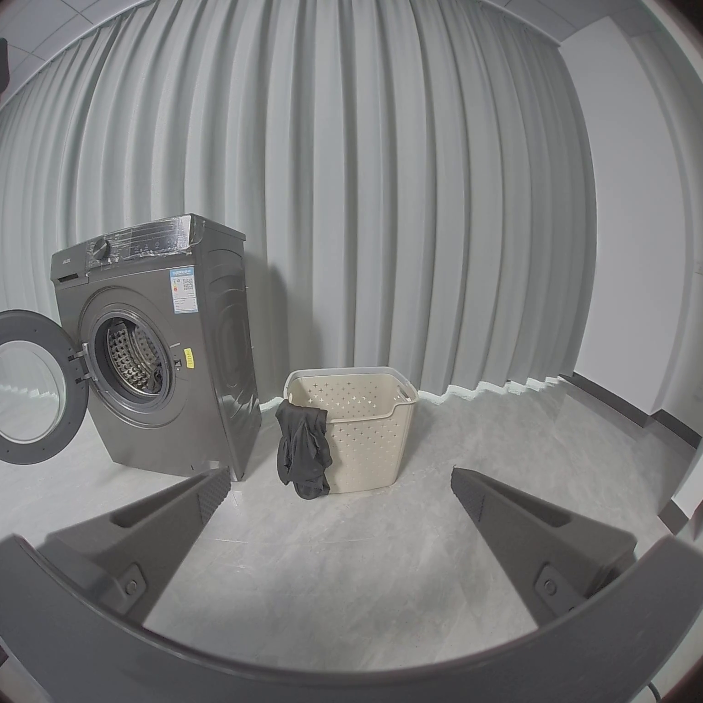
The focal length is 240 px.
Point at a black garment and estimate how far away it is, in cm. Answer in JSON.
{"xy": [302, 447], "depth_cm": 57.3}
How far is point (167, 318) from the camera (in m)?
0.536
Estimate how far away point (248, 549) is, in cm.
52.0
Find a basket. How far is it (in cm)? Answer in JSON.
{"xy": [358, 421], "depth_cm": 63.6}
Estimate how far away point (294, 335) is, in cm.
112.1
